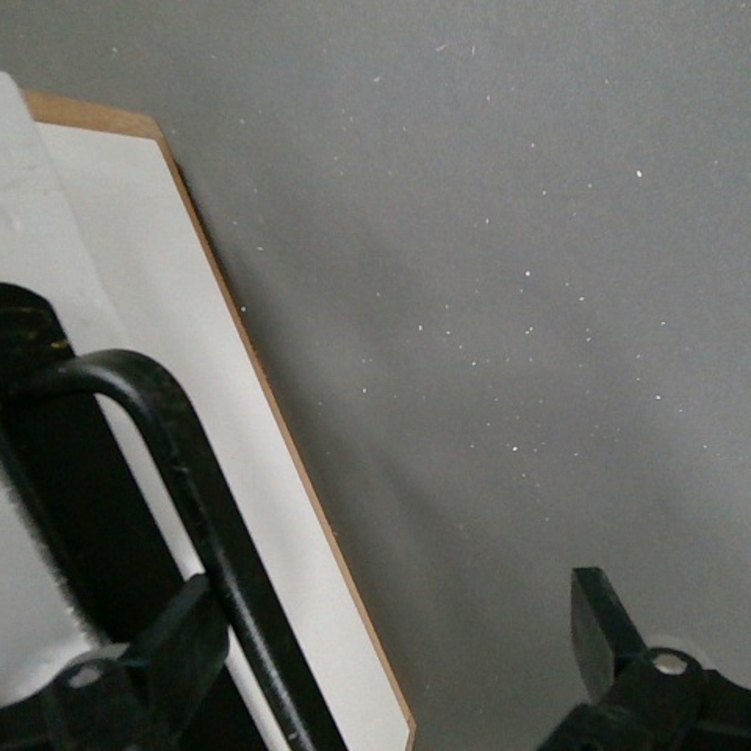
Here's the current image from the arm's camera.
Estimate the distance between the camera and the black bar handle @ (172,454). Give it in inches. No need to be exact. 5
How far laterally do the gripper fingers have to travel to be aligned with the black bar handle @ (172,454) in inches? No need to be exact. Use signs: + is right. -2
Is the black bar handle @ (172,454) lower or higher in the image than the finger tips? higher
